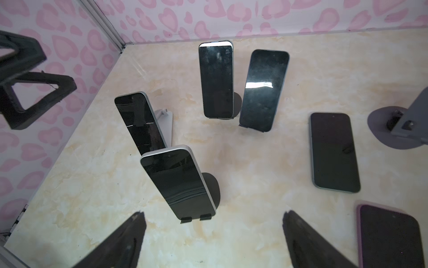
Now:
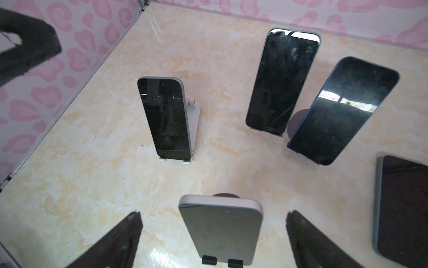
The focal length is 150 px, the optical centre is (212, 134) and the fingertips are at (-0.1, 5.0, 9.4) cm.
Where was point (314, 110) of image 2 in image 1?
[247, 92]
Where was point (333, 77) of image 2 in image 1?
[251, 65]
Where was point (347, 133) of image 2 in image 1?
[273, 102]
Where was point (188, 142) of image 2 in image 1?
[163, 140]
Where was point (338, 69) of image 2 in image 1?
[252, 59]
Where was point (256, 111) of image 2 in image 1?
[209, 104]
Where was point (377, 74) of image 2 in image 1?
[275, 57]
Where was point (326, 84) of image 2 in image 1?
[248, 71]
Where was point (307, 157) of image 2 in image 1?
[254, 128]
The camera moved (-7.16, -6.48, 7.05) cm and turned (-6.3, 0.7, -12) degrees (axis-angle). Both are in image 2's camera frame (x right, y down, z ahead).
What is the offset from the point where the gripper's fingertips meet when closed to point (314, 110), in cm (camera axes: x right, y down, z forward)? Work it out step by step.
Same point in image 1: (247, 92)
Lens distortion: small
Without the rotation = (247, 92) rotated by (6.3, -0.7, 12) degrees = (256, 82)
Disparity in x = 256 - 314 = -58 px
Pixels from centre = 256 - 212 = 44 px
Depth = (focal length · move right - pixels from centre · move ahead) / disparity = (150 · (-7.16) - 44 · 7.05) / (-58) = (-1074 - 310.2) / (-58) = -1384.2 / (-58) = 23.9 cm
Right of the camera ≈ 16.2 cm
Down from the camera ≈ -3.5 cm
Offset = (right, down, depth) - fingertips = (16.2, -3.5, 23.9) - (-0.1, 5.0, 9.4) = (16.3, -8.5, 14.5) cm
Would the fingertips close on that exact spot? no
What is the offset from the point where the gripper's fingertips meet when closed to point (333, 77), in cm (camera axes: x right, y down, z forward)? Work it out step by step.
Same point in image 1: (251, 65)
Lens distortion: small
Without the rotation = (251, 65) rotated by (6.3, -0.7, 12) degrees = (267, 55)
Disparity in x = 267 - 333 = -66 px
Pixels from centre = 267 - 212 = 55 px
Depth = (focal length · move right - pixels from centre · move ahead) / disparity = (150 · (-7.16) - 55 · 7.05) / (-66) = (-1074 - 387.75) / (-66) = -1461.75 / (-66) = 22.1 cm
Right of the camera ≈ 17.8 cm
Down from the camera ≈ -7.9 cm
Offset = (right, down, depth) - fingertips = (17.8, -7.9, 22.1) - (-0.1, 5.0, 9.4) = (17.9, -12.9, 12.7) cm
Would the fingertips close on that exact spot? no
